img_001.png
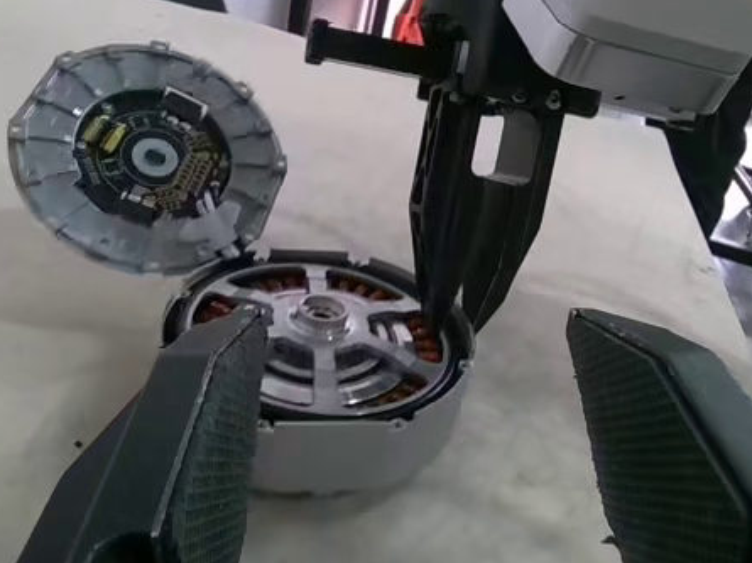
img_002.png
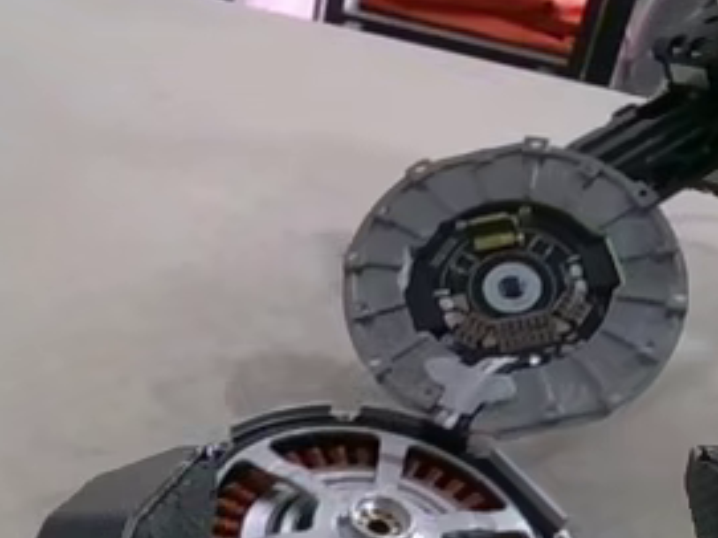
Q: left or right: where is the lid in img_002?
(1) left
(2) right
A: 2
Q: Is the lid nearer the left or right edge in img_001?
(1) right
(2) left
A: 2
